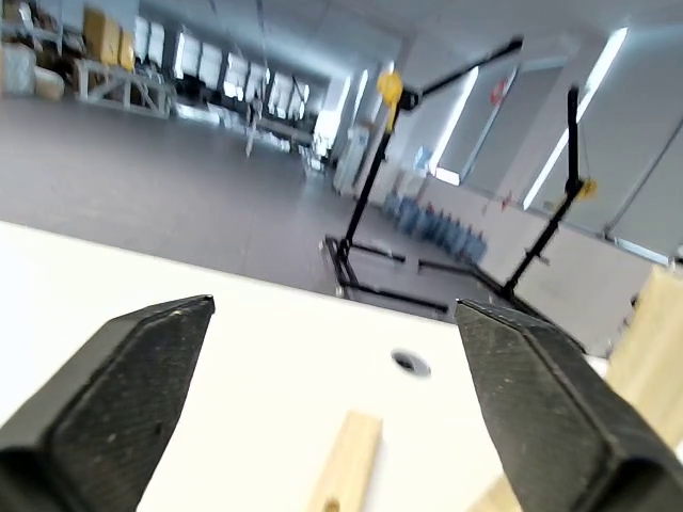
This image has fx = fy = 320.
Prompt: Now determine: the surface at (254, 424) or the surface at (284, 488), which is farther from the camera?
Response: the surface at (254, 424)

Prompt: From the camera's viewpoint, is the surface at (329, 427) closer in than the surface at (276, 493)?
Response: no

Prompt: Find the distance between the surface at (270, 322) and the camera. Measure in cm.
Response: 41.4 centimeters

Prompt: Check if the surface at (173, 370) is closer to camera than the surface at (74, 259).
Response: yes

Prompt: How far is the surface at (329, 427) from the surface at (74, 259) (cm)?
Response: 35.9 centimeters

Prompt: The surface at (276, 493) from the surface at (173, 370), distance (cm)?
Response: 20.5 centimeters

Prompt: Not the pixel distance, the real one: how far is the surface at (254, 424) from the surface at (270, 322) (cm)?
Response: 15.5 centimeters

